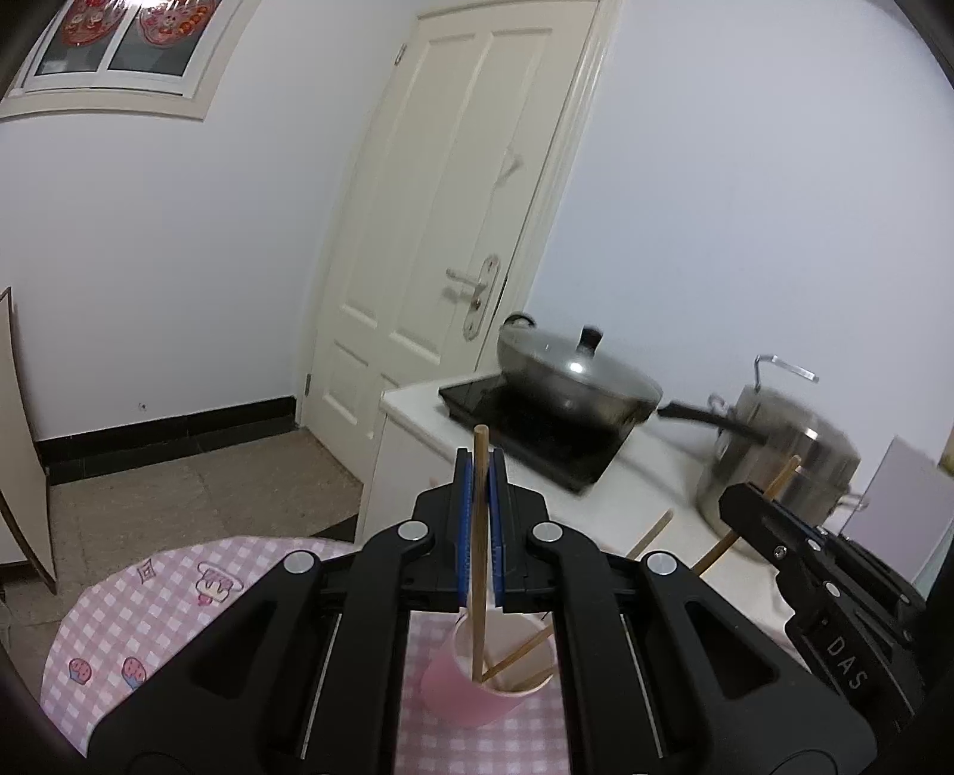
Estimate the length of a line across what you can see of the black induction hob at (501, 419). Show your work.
Actual size: about 28.4 cm
Edge pixels: (440, 396), (610, 461)
Size in pixels = sqrt((610 - 440)^2 + (461 - 396)^2) = 182 px
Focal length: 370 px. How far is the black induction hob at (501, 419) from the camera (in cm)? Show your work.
Distance from the camera = focal length * actual size / size in pixels = 370 * 28.4 / 182 = 57.7 cm
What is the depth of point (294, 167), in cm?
115.8
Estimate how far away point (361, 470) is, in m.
1.438
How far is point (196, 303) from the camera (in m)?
1.080
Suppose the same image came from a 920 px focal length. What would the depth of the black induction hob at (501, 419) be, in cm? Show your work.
Distance from the camera = focal length * actual size / size in pixels = 920 * 28.4 / 182 = 143.6 cm
